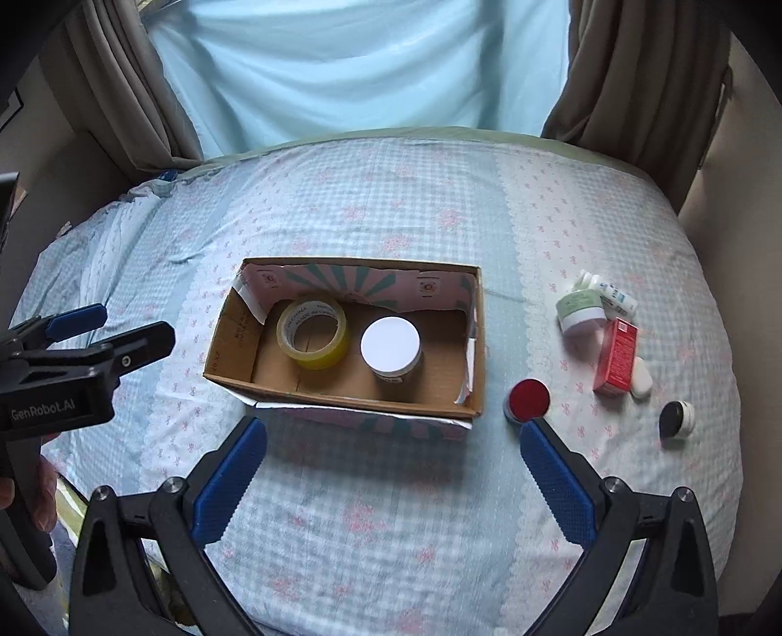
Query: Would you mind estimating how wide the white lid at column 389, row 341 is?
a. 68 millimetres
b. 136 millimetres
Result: a
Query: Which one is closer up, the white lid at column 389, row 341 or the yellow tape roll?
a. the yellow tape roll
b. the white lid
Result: b
